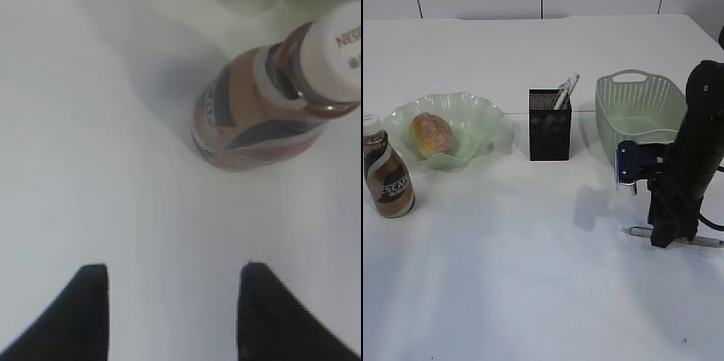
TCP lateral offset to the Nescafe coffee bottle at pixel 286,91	45 millimetres to the right
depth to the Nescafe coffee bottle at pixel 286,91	212 millimetres
